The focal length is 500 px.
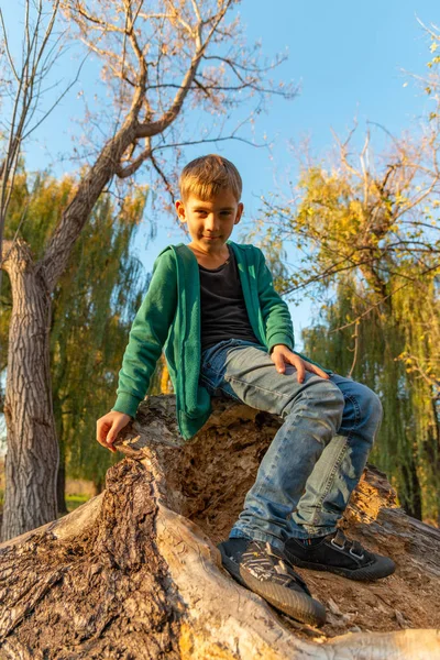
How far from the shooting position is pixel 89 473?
27.2 ft

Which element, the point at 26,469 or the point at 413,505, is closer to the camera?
the point at 26,469

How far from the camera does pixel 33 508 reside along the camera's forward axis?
172 inches

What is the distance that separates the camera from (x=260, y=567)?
1.32 m

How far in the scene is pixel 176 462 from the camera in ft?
5.92

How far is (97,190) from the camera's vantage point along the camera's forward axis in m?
5.63

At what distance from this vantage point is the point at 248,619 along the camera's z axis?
1.14 metres

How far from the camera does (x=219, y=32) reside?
688cm

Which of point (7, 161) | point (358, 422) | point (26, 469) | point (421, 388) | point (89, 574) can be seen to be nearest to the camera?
point (89, 574)

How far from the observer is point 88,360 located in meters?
8.23

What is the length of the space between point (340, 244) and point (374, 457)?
12.7ft

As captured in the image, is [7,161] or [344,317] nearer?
[7,161]

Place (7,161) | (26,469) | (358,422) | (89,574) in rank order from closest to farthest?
(89,574) < (358,422) < (7,161) < (26,469)

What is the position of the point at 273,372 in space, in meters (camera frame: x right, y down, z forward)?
(0.18, 0.14, 1.64)

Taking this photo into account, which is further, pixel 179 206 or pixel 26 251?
pixel 26 251

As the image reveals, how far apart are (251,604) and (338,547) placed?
645mm

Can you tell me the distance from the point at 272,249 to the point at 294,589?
26.4 feet

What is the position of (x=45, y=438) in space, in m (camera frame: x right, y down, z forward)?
(-1.60, 0.99, 4.57)

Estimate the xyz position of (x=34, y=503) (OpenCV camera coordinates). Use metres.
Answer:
(-1.63, 1.52, 4.38)

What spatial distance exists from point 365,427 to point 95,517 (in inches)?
40.1

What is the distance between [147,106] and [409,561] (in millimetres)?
6441

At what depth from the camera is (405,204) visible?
544 centimetres

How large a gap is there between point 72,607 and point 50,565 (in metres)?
0.25
